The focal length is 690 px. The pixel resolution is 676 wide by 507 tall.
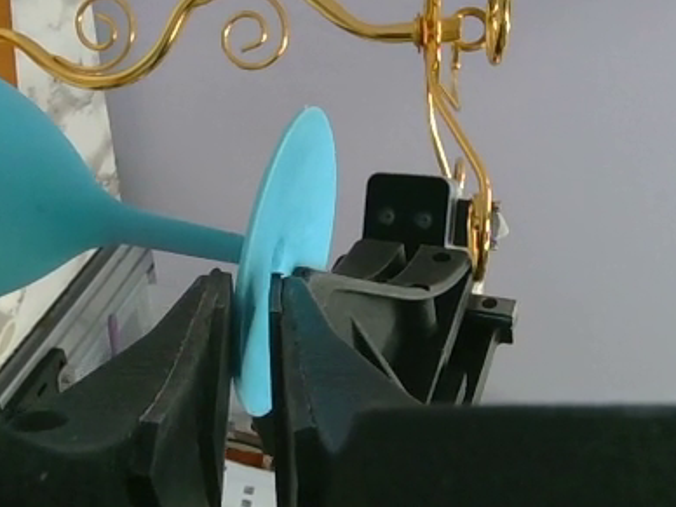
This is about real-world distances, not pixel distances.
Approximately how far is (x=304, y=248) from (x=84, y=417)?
115mm

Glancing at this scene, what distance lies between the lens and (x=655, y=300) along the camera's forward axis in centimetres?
73.0

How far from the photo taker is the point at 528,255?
0.727 metres

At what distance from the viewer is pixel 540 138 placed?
0.651 meters

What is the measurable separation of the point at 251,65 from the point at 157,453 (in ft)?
2.026

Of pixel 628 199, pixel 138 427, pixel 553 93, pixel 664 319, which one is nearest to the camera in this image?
pixel 138 427

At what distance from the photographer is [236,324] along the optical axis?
14.0cm

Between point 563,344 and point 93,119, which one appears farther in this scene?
point 563,344

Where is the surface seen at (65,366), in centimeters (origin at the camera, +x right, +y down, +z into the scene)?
(-26.4, 10.9, 64.8)

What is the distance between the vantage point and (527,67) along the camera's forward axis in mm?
616

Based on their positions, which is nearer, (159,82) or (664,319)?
(159,82)

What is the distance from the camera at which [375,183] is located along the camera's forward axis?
0.328 metres

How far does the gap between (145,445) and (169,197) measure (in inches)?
28.87

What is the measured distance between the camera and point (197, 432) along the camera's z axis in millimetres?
102

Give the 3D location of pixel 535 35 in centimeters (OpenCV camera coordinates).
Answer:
(17.3, -19.1, 60.0)

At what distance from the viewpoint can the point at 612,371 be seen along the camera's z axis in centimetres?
79.2

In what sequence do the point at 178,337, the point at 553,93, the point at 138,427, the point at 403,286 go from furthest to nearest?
1. the point at 553,93
2. the point at 403,286
3. the point at 178,337
4. the point at 138,427

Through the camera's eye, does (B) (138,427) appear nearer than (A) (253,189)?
Yes

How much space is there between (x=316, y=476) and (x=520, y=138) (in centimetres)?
64.7

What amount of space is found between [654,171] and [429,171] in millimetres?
206

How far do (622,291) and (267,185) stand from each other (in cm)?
66.4

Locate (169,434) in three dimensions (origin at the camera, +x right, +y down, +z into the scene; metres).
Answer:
(-0.019, 0.020, 0.077)

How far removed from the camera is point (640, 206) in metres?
0.673
